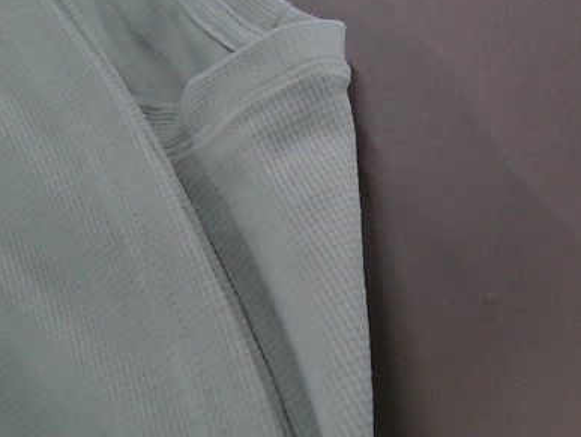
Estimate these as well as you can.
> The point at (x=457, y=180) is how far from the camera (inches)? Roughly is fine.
9 inches.
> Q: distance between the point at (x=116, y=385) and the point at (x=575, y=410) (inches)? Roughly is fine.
6 inches.
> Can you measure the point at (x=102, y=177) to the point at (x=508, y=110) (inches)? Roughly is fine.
5 inches.
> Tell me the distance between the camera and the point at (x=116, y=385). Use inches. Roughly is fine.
9 inches.
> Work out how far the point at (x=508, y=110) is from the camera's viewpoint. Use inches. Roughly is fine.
9 inches.
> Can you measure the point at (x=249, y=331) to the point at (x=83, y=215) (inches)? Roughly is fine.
3 inches.
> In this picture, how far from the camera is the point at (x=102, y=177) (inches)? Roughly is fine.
9 inches.
